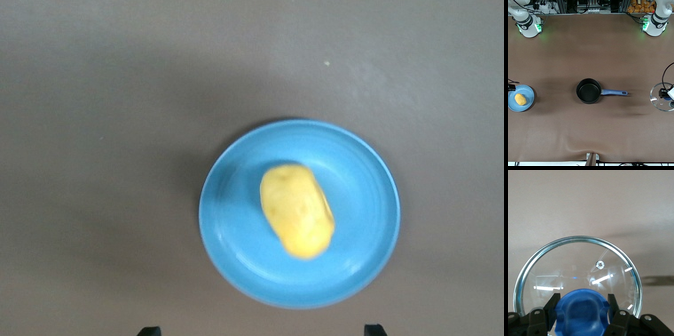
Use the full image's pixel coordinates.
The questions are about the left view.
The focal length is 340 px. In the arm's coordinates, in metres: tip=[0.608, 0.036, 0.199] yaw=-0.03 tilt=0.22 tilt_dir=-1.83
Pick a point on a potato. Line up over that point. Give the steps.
Potato: at (298, 211)
Going straight down, the gripper lands at: (280, 220)
Gap right in the picture ≈ 0.016 m
Gap up in the picture ≈ 0.009 m
Picture right, in the arm's axes = (cos(yaw), sin(yaw)) = (cos(-0.03), sin(-0.03)) = (1.000, -0.030)
Picture up, in the arm's axes = (-sin(yaw), cos(yaw)) = (0.030, 1.000)
Move = gap right × picture right + gap up × picture up = 0.016 × (1.000, -0.030) + 0.009 × (0.030, 1.000) = (0.016, 0.009) m
New position = tip + move = (0.608, 0.036) + (0.016, 0.009) = (0.624, 0.045) m
Length of the move = √(0.016² + 0.009²) = 0.018 m
Lined up before the move (within 0.02 m)? 0.018 < 0.02, so yes
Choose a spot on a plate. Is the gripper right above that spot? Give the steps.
Plate: at (363, 197)
Going straight down, the gripper lands at: (280, 220)
Gap right in the picture ≈ 0.081 m
Gap up in the picture ≈ 0.008 m
Picture right, in the arm's axes = (cos(yaw), sin(yaw)) = (cos(-0.03), sin(-0.03)) = (1.000, -0.030)
Picture up, in the arm's axes = (-sin(yaw), cos(yaw)) = (0.030, 1.000)
Move = gap right × picture right + gap up × picture up = 0.081 × (1.000, -0.030) + 0.008 × (0.030, 1.000) = (0.081, 0.006) m
New position = tip + move = (0.608, 0.036) + (0.081, 0.006) = (0.689, 0.042) m
Length of the move = √(0.081² + 0.006²) = 0.081 m
Lined up (within 0.02 m)? 0.081 ≥ 0.02, so no
